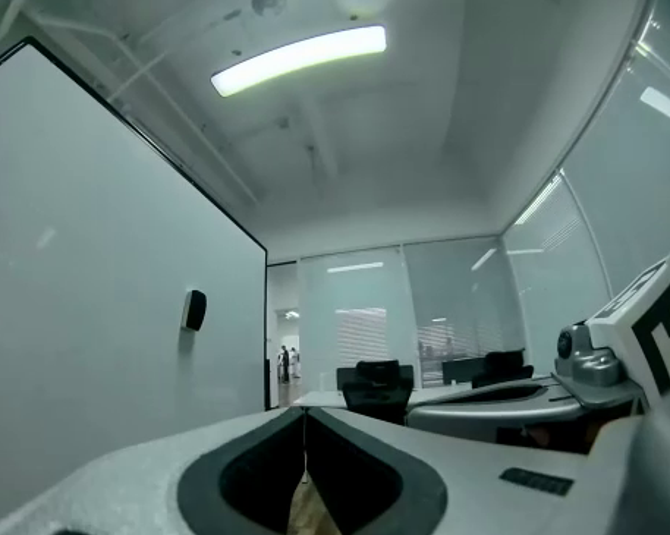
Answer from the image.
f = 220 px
**Question:** From the camera, how far is the spot at (414, 132) in m? Digits only.
**Answer:** 2.59

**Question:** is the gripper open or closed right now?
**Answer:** It looks closed, with the finger tips meeting in the middle.

**Question:** Which of the spot at (393, 236) and the spot at (195, 367) is at the greater distance from the camera?
**Answer:** spot at (393, 236)

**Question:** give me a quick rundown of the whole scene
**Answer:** It's an office-like room with a large white board on the left and glass partitions at the back and right. There are desks with dark chairs further back, and a bright light panel on the ceiling. A few people are visible in the distance through a gap by the board.

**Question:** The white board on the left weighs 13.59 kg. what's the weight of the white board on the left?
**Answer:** 13.59 kg

**Question:** what is distance of the eraser seen at (194, 310) to the camera
(in m) Digits only.
**Answer:** 0.51

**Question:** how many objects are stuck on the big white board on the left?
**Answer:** Just one

**Question:** Please determine whether the spot at (305, 375) is closer to the camera than the spot at (450, 160). True or false?
**Answer:** true

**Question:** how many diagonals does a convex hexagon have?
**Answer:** A convex hexagon has nine diagonals.

